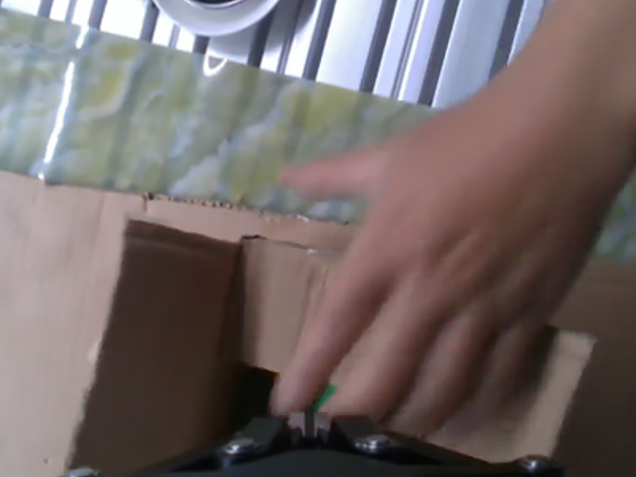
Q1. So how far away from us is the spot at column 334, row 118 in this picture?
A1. 462 mm

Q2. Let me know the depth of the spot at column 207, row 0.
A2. 461 mm

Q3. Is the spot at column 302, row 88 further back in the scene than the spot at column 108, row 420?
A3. yes

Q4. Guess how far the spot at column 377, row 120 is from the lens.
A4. 458 mm

